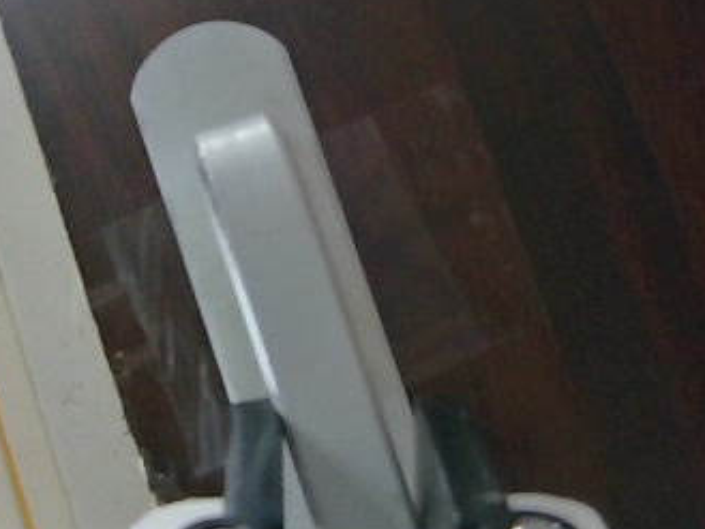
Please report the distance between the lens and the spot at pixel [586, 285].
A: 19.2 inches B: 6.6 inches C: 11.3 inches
C
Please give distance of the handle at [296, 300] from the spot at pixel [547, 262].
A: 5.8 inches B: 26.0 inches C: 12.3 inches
A
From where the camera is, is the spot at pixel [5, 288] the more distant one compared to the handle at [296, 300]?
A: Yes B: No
A
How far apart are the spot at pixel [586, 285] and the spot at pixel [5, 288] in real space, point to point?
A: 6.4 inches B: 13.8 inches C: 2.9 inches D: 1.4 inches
A
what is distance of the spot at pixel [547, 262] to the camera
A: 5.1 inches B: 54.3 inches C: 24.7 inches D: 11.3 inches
D
